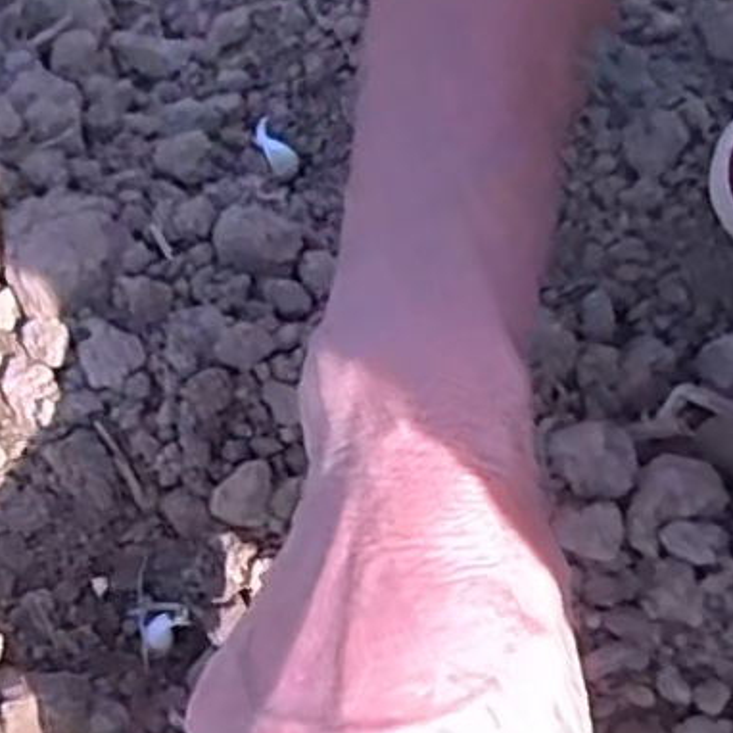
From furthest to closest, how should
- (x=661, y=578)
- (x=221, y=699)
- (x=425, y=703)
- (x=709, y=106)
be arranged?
(x=709, y=106)
(x=661, y=578)
(x=221, y=699)
(x=425, y=703)

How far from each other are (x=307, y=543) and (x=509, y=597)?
0.045 metres

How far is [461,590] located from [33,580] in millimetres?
219

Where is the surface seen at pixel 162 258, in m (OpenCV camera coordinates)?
(-0.076, -0.040, 0.441)

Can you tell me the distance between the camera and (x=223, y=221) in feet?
1.419

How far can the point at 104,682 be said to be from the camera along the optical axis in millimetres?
381

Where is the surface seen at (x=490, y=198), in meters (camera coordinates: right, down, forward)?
(0.025, -0.034, 0.245)

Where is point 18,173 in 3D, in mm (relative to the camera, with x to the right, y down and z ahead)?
(-136, -75, 456)

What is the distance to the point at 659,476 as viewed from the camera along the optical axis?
14.94 inches

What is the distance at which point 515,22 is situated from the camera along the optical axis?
257 millimetres

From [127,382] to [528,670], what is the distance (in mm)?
212

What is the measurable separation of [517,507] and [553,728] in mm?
43

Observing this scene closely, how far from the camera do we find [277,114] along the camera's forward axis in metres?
0.509

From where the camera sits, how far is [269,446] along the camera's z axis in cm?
39.7

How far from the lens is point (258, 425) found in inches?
15.70

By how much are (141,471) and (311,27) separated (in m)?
0.218

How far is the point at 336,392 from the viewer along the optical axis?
25.2cm

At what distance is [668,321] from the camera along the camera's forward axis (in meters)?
0.458

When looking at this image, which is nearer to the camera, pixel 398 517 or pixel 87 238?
pixel 398 517

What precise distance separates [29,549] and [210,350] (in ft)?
0.306

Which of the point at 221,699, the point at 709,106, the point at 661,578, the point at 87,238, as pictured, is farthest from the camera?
the point at 709,106

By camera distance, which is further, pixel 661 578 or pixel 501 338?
pixel 661 578
